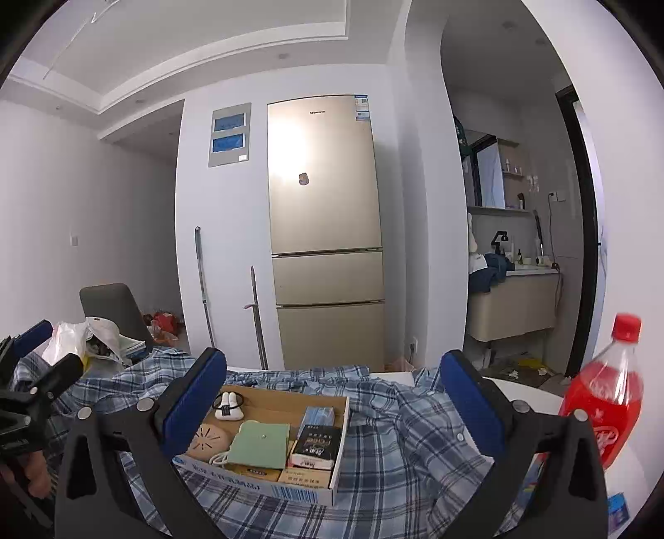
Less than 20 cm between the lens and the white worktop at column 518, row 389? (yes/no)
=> No.
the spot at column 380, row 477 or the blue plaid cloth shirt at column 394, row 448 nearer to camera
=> The spot at column 380, row 477 sits closer.
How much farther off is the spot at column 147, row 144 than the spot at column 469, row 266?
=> My estimate is 93 cm.
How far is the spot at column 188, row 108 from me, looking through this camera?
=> Roughly 154 cm from the viewpoint.
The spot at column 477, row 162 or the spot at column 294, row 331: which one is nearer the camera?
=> The spot at column 294, row 331 is closer to the camera.
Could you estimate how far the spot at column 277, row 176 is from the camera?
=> It's roughly 113 cm from the lens.
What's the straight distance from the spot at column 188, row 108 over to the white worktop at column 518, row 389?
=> They're about 255 cm apart.
